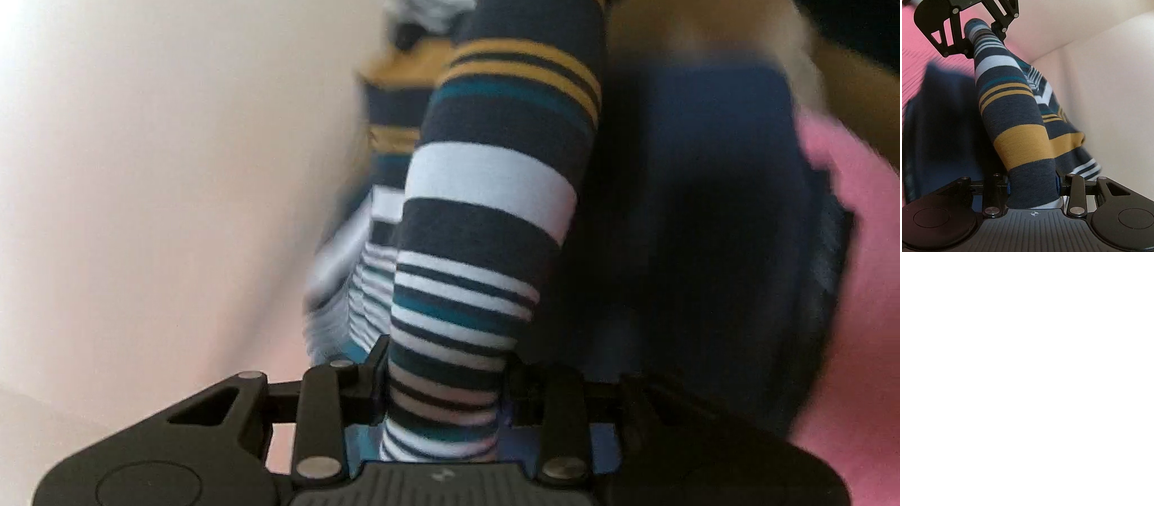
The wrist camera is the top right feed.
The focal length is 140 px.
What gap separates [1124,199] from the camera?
0.188ft

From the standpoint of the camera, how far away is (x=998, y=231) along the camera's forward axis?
0.154 feet

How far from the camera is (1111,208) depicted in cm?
5.3

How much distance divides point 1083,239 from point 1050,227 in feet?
0.049

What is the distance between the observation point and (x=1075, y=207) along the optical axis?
2.36 inches

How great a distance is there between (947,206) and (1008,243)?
0.036 m

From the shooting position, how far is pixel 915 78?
372 mm

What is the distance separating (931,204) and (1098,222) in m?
0.081

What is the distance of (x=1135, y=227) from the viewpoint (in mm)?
38

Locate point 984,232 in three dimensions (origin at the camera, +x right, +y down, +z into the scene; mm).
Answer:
(-18, 43, 46)

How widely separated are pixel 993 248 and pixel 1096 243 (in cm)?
4.0

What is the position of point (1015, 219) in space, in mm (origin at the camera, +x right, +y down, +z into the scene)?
(-6, 41, 55)

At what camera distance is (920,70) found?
0.393m

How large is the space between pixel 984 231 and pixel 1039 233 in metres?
0.023

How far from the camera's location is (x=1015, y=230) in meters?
0.048

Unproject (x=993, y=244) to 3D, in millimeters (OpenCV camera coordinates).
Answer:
(-14, 45, 40)

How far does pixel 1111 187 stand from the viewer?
0.243 ft
